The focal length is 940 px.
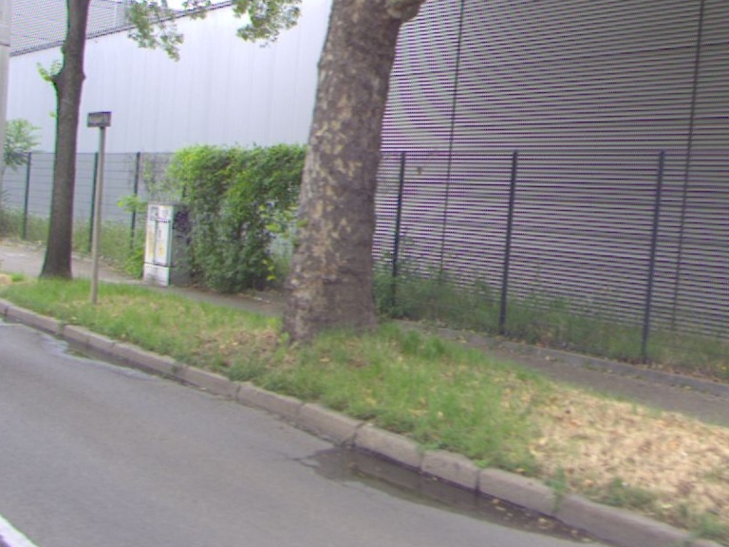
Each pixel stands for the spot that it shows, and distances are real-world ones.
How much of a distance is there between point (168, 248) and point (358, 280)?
11056 millimetres

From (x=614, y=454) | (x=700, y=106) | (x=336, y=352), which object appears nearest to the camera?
(x=614, y=454)

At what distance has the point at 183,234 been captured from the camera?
19875mm

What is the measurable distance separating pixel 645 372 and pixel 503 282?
4.14 m

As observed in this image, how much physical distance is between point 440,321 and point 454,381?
19.7 feet

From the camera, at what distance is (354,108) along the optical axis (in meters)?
9.20

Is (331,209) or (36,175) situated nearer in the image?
(331,209)

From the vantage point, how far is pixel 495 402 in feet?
25.1

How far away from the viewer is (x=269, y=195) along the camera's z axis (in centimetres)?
1798

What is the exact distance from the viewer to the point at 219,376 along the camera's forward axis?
31.6 ft

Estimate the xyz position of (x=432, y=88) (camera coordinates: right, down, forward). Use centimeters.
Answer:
(140, -356, 1884)

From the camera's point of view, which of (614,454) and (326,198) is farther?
(326,198)

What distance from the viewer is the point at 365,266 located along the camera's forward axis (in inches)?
375

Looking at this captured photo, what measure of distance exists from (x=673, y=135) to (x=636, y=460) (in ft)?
29.5

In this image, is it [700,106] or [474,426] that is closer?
[474,426]

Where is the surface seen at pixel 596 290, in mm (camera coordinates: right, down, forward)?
(3865, 263, 15209)

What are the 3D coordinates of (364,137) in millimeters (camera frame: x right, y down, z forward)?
(21, -1280, 9278)

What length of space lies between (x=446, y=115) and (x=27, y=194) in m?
15.4

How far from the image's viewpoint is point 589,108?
15.4m

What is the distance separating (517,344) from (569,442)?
5857 mm

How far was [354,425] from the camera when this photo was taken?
25.3 feet

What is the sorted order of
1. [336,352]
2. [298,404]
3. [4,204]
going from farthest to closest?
1. [4,204]
2. [336,352]
3. [298,404]

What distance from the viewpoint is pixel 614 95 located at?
1501cm
